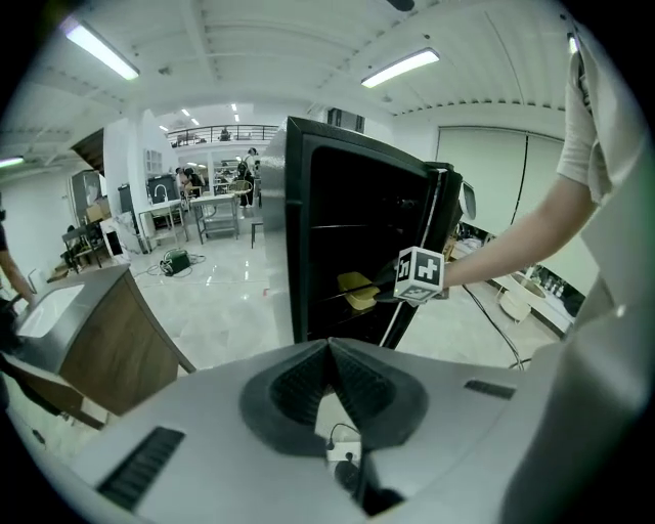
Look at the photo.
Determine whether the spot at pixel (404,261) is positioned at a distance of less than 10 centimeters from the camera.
No
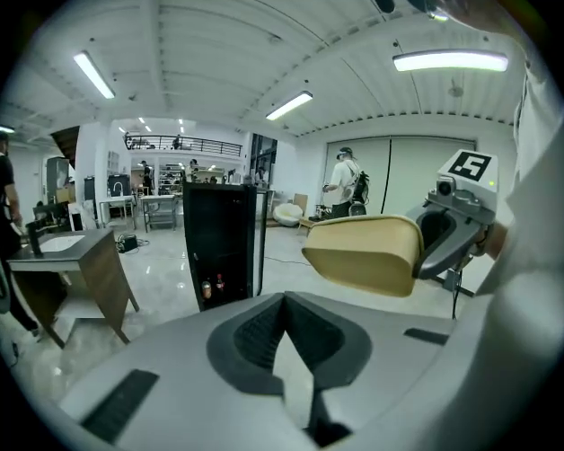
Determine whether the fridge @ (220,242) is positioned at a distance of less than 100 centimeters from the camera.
Yes
